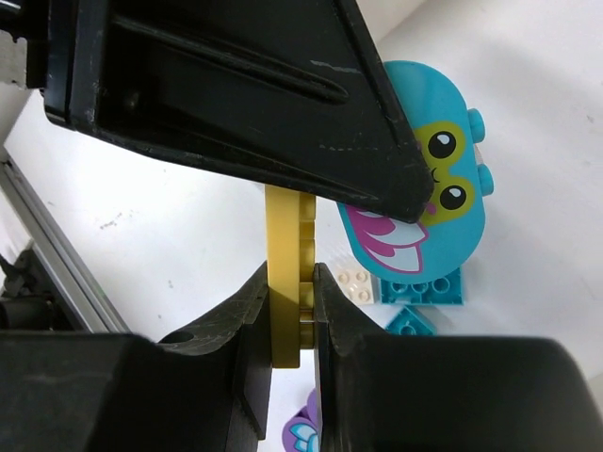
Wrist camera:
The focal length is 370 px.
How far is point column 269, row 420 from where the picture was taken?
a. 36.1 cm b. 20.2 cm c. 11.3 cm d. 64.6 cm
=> a. 36.1 cm
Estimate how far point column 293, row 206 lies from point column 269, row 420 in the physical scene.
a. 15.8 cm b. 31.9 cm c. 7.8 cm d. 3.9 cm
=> b. 31.9 cm
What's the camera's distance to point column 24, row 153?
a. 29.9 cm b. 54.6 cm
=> b. 54.6 cm
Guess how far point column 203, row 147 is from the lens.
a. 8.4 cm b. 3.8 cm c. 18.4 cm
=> a. 8.4 cm
